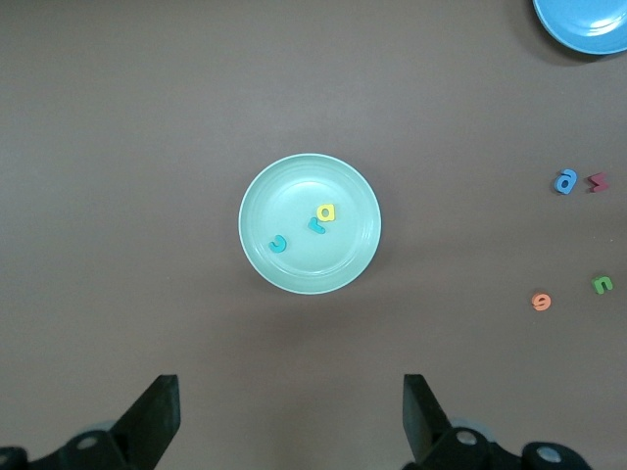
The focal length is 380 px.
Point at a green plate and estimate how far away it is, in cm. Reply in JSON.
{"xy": [316, 261], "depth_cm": 55.3}
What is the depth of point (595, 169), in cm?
54.3
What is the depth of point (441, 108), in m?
0.528
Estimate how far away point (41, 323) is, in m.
0.570
